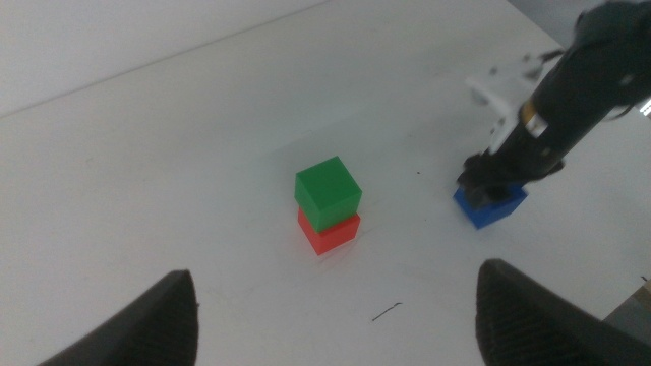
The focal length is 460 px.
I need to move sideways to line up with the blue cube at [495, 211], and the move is 0.183m right.
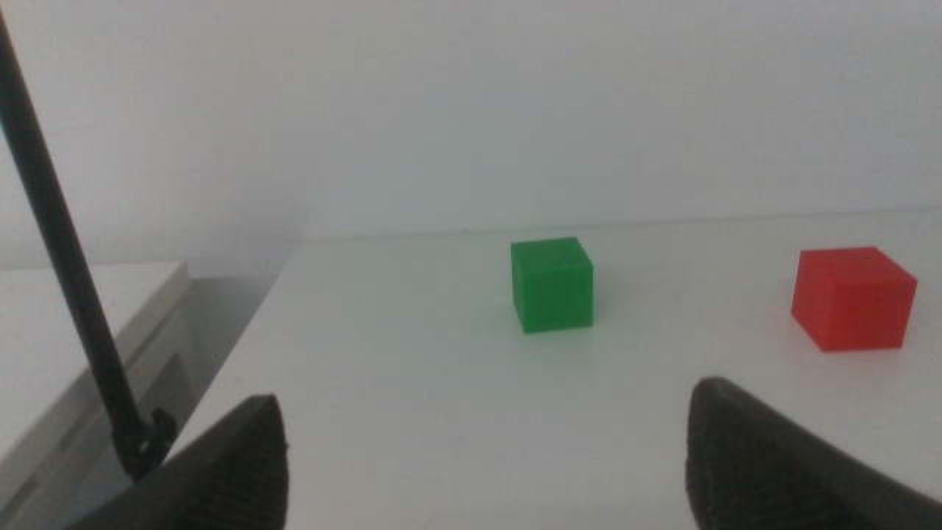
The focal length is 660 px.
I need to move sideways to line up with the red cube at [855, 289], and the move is 0.232m right.
